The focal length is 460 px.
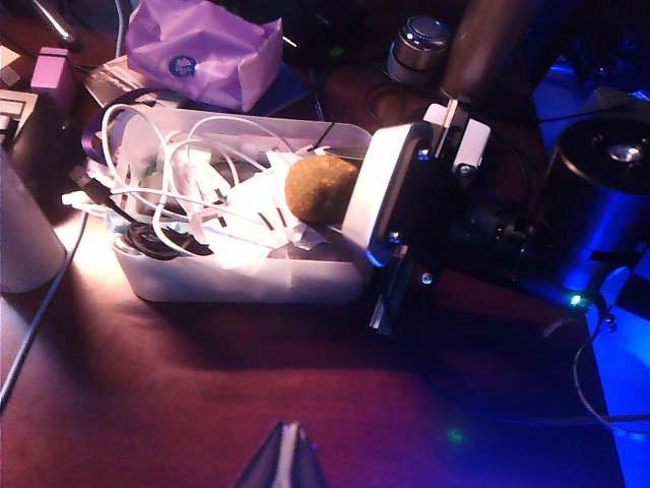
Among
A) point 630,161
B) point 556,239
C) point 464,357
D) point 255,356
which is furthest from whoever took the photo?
point 464,357

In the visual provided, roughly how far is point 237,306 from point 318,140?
0.18m

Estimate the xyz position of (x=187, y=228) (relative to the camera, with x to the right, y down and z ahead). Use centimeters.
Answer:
(-11.7, -1.4, 37.0)

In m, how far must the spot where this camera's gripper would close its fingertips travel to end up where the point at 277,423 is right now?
0.30

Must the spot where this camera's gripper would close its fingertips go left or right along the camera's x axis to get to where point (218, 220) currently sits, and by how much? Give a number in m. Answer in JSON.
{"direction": "left", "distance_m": 0.085}

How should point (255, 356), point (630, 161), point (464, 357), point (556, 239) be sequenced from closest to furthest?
point (630, 161), point (556, 239), point (255, 356), point (464, 357)

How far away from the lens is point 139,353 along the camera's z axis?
0.39 m

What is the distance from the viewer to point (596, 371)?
0.45 metres

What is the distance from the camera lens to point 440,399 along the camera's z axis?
409 millimetres

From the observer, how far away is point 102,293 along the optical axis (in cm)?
40.6

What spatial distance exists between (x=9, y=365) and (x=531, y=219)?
1.320 feet

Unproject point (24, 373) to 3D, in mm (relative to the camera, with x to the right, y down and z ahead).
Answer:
(-243, 101, 364)

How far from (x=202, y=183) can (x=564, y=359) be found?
1.251 feet

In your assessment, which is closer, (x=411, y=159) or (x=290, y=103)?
(x=411, y=159)

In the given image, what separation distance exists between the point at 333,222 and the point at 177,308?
172 mm

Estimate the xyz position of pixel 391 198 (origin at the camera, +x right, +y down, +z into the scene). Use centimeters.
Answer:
(3.0, -2.4, 23.5)

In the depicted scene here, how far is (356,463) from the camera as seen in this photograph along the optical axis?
372 mm

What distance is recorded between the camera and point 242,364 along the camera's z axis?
39.6cm

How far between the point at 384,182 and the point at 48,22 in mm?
517

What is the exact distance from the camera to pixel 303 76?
57.3cm

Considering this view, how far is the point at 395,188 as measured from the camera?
0.769ft

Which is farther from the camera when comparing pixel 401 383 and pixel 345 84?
pixel 345 84

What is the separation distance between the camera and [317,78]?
57.7cm

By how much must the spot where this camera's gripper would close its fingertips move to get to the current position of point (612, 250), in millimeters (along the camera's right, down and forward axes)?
(154, -35, 145)

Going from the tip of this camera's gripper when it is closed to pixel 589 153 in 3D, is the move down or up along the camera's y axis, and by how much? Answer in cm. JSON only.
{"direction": "up", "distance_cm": 8.5}

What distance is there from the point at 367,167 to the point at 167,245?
179 mm
